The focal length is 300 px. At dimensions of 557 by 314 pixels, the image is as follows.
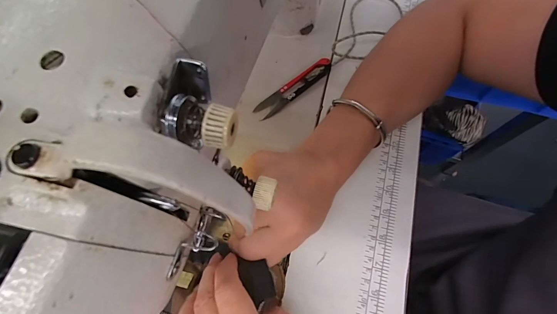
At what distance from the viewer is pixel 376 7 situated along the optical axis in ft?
1.294

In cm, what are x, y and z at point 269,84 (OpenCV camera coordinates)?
(-1.0, -8.6, 35.2)

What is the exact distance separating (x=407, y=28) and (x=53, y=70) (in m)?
0.302

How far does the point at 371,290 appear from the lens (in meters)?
0.275

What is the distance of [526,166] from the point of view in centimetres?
102.9

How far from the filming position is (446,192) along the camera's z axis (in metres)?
0.492

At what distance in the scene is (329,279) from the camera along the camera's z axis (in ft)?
0.922

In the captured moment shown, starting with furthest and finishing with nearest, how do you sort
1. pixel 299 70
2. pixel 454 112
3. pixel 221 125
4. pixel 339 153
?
pixel 454 112
pixel 299 70
pixel 339 153
pixel 221 125

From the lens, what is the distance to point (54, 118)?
3.57 inches

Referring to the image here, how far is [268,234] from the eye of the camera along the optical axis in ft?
0.723

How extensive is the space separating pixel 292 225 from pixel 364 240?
0.108 meters

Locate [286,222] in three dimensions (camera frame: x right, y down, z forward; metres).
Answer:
(0.006, 0.048, 0.217)

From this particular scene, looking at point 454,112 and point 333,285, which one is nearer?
point 333,285

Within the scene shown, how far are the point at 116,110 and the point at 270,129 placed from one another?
0.815ft

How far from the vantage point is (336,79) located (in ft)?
1.165

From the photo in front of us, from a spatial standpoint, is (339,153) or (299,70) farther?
(299,70)

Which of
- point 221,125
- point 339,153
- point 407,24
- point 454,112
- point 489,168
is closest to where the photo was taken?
point 221,125

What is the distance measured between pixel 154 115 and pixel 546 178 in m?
1.342

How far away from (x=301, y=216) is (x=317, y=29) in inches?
10.40

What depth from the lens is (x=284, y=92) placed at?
34.8 cm

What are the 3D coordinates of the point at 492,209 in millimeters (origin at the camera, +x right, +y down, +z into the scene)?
(324, 80, 452)

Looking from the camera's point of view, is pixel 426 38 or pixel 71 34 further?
pixel 426 38
